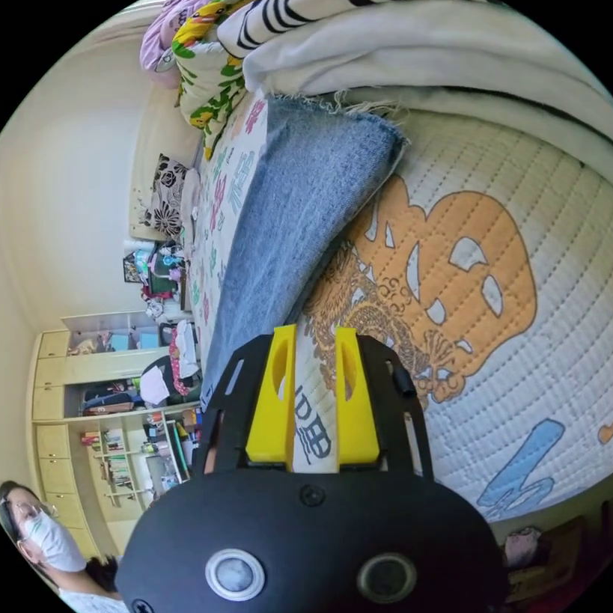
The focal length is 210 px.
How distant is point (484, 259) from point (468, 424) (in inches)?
3.31

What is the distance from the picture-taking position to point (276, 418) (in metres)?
0.07

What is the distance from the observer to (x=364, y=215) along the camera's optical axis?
5.42 inches

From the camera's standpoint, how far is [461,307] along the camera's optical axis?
0.288 feet

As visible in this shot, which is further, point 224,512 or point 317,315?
point 317,315

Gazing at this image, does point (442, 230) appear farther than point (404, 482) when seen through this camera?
Yes

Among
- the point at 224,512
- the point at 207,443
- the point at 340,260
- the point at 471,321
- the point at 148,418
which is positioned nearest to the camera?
the point at 224,512

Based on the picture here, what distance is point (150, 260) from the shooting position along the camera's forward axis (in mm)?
1557

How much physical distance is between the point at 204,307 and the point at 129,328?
2.44 m

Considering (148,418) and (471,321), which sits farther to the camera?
(148,418)

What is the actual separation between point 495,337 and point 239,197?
42.9 centimetres

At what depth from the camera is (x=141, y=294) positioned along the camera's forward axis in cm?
175.3

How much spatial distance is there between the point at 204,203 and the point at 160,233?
109.1cm

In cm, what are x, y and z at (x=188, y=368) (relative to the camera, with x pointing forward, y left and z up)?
(128.9, 82.7, -40.7)

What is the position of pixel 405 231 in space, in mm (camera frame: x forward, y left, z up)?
(113, -57, 45)

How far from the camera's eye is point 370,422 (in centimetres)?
6.2

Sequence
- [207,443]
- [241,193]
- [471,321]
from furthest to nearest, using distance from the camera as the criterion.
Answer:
1. [241,193]
2. [471,321]
3. [207,443]

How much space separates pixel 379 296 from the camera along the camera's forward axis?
12.9 cm

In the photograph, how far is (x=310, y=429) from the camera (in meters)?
0.19

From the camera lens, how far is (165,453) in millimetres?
1531

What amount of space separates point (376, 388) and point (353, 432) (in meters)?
0.02

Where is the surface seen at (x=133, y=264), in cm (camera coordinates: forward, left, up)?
(162.9, 165.6, 44.9)

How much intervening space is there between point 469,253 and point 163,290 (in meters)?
2.18
